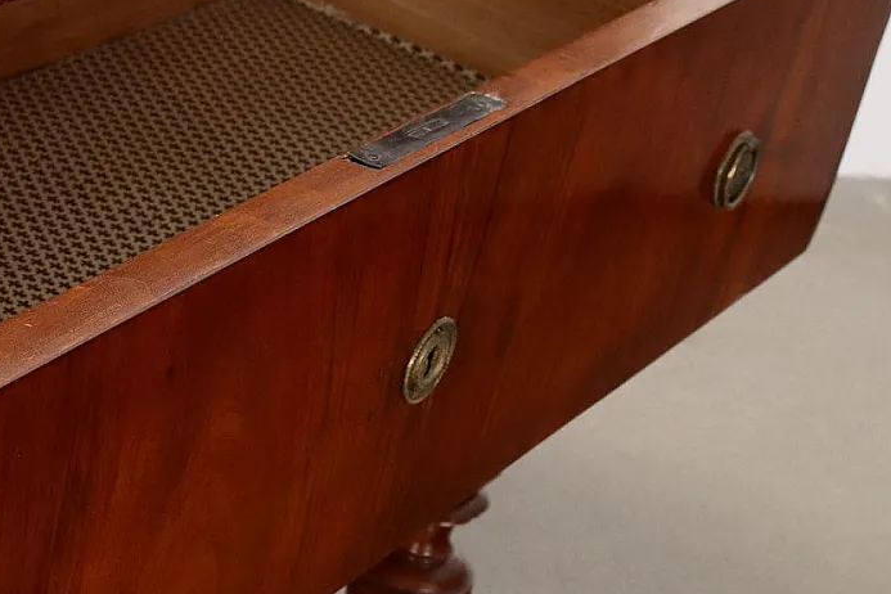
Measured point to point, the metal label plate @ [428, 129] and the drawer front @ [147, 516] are 0.27 m apart.
